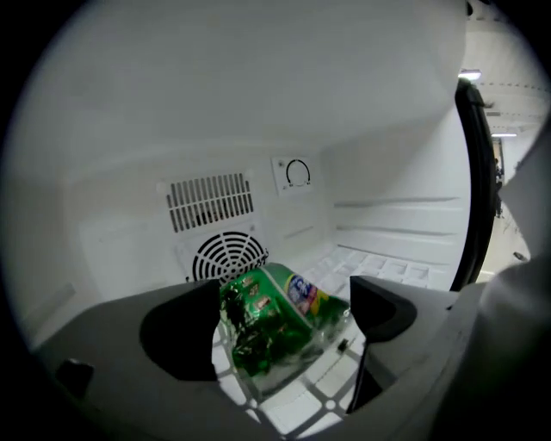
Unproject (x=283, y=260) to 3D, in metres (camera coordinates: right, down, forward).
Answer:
(0.000, 0.054, 0.160)

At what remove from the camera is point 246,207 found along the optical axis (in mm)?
129

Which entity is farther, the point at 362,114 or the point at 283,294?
the point at 362,114

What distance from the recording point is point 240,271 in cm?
12.3

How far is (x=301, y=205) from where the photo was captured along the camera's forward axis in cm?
17.5

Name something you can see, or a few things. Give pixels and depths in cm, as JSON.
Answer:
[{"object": "green bottle", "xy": [267, 332], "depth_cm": 6.4}]

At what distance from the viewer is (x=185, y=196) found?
95mm

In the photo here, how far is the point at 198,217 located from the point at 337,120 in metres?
0.174

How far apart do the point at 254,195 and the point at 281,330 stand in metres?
0.119

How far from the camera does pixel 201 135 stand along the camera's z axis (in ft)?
0.292

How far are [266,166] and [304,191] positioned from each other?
64 millimetres

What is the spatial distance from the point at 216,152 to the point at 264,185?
0.196 feet

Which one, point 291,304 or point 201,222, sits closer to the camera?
point 291,304

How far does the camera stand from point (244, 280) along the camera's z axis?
90 mm

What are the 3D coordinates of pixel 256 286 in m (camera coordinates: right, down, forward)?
(-0.019, 0.048, 0.085)

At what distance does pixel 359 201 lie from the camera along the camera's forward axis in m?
0.178

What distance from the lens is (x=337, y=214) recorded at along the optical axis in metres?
0.211

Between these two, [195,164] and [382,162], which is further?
[382,162]
